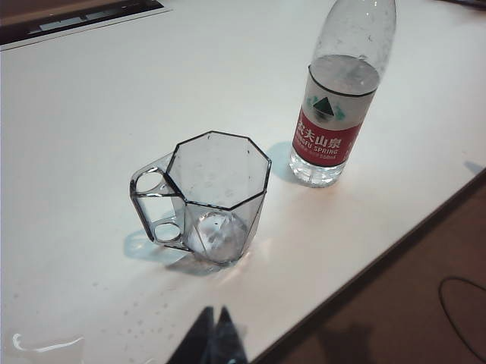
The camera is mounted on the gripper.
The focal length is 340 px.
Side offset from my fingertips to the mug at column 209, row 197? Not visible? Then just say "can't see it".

3.0 centimeters left

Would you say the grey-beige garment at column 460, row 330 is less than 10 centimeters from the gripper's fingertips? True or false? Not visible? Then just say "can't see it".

can't see it

